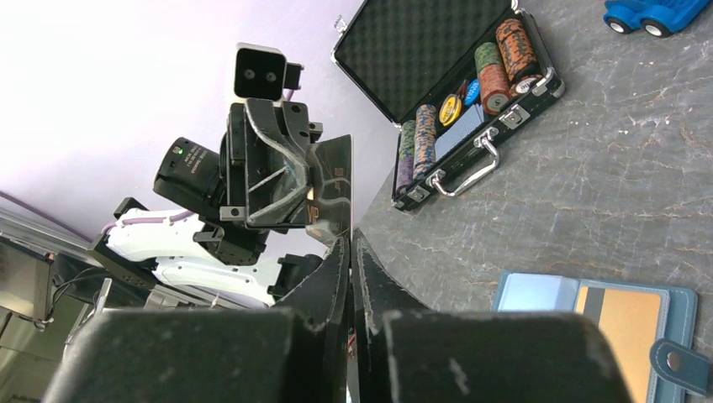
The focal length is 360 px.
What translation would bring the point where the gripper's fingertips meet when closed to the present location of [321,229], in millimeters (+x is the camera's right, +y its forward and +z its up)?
(-17, 50, 2)

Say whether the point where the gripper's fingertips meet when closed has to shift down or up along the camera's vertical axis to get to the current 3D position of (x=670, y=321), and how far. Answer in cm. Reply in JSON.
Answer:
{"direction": "down", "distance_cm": 5.8}

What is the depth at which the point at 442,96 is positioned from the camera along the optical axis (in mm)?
643

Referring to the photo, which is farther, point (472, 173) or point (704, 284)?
point (472, 173)

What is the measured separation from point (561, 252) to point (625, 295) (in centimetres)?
7.5

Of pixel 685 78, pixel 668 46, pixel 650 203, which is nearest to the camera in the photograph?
pixel 650 203

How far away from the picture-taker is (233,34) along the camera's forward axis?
69.5 cm

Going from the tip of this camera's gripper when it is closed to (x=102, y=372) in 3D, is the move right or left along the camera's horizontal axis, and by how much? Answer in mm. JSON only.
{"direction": "left", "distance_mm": 20}

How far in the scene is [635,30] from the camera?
0.37m

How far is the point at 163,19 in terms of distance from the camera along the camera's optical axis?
0.66 m

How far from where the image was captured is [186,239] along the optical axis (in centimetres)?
43.5

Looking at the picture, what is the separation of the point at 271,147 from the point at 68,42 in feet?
2.05

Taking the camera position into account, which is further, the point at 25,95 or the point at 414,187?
the point at 25,95

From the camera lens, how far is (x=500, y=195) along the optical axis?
17.09 inches

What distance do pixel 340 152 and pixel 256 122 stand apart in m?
0.10

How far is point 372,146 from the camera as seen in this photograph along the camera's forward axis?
32.25 inches

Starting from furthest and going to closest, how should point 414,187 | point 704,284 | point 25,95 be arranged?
point 25,95
point 414,187
point 704,284

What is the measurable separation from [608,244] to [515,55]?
0.29m

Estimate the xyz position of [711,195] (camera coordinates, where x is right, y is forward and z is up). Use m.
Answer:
(0.244, 0.247, 0.005)

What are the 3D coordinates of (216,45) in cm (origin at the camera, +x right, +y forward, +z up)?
(-26.5, 69.3, 30.2)

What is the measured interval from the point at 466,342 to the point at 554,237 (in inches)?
14.07

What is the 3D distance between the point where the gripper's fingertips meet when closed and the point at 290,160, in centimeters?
9.7

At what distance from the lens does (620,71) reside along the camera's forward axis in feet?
1.19

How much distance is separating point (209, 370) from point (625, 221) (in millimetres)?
346

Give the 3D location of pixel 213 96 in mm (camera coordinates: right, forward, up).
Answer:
(-281, 717, 212)

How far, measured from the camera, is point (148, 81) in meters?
0.68

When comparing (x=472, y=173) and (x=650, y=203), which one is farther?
(x=472, y=173)
